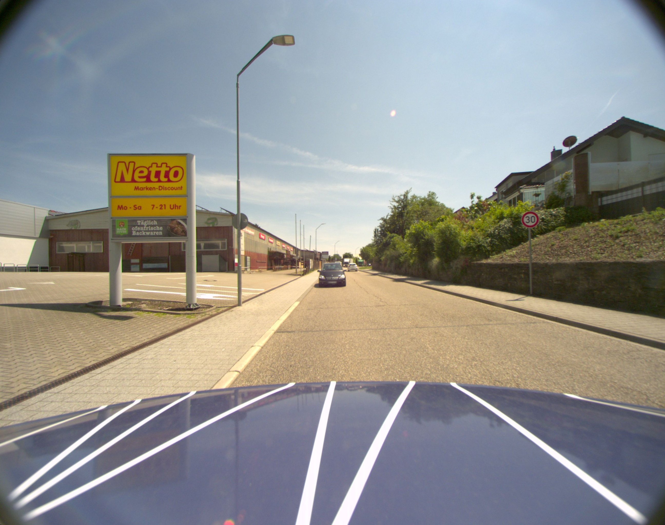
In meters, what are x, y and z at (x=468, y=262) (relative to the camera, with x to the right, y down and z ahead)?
(7.29, -0.17, 12.66)

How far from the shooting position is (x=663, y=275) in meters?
5.15

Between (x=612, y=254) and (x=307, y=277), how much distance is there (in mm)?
21175

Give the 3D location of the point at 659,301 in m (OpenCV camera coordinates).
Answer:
(7.19, 0.80, 5.16)

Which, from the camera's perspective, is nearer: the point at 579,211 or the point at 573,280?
the point at 573,280

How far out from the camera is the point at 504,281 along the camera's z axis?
388 inches

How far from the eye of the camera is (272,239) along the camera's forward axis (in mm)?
42762

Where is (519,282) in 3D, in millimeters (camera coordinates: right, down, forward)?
(7168, 678, 9028)

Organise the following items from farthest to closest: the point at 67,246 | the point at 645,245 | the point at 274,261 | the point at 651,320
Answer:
1. the point at 274,261
2. the point at 67,246
3. the point at 645,245
4. the point at 651,320

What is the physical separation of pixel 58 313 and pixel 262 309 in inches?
206

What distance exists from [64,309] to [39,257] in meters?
30.7

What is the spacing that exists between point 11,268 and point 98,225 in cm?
789

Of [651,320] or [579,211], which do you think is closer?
[651,320]

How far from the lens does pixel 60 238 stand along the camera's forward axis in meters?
26.4

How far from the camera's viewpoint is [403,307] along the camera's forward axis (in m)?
8.19

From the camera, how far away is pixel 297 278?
77.2 ft

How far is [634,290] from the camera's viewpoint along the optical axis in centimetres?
559

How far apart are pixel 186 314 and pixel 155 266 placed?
979 inches

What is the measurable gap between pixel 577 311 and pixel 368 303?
19.8ft

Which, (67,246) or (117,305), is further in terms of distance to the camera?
(67,246)

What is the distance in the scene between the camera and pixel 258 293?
12.2 m

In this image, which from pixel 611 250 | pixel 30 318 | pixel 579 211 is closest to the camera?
pixel 30 318

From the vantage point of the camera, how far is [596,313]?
605 centimetres
